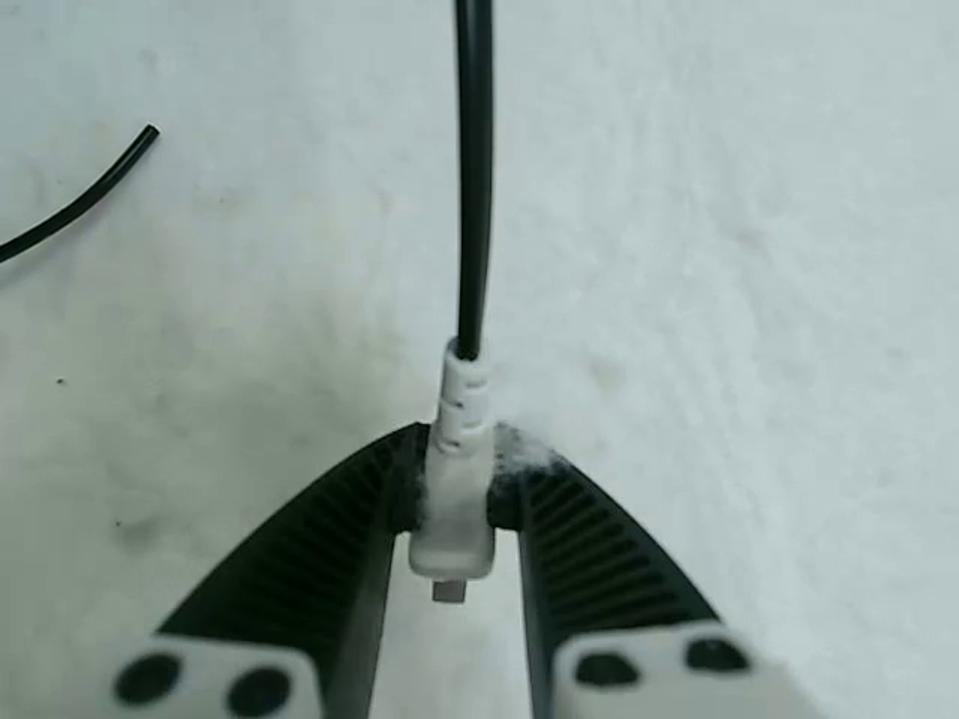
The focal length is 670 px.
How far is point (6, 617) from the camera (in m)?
0.172
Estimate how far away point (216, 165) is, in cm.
18.2
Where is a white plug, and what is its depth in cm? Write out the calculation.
Location: (454, 539)
Edge pixels: (424, 462), (493, 462)
Size in the image = 493 - 424 = 69 px
Actual size: about 1.3 cm
Distance from the camera = focal length * actual size / size in the image = 670 * 1.3 / 69 = 12.6 cm
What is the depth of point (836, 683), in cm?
16.1
